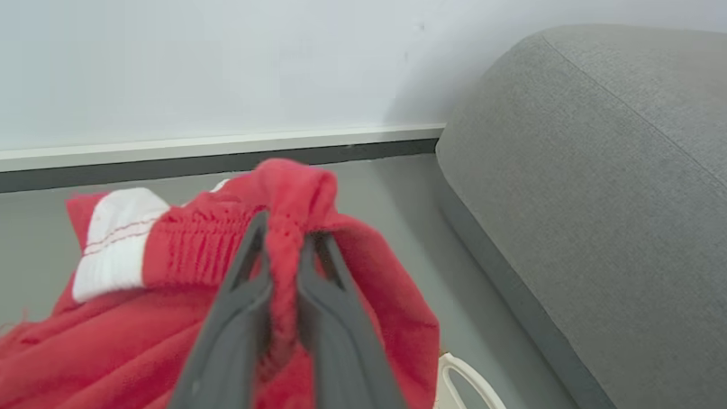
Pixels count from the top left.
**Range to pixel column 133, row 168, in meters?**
0.576 meters

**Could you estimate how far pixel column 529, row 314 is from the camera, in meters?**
0.569 meters

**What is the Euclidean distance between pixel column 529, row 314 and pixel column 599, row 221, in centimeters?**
15.1 centimeters

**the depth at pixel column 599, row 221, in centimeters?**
48.3 centimeters

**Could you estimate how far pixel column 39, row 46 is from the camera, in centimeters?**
41.7 centimeters

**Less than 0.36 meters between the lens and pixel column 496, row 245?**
no

